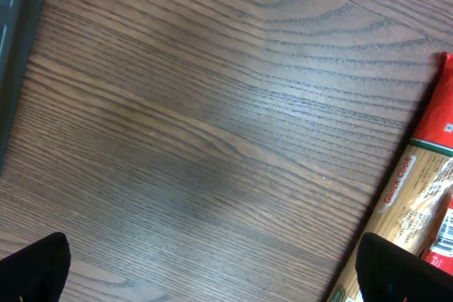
### To avoid a collision with the package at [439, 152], should the gripper sidestep left or right?
Left

### Should the package go down or up in the frame in order to reach the red packet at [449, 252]?
Down

### which side of the image does the red packet need to move toward to line up with the gripper?
Left

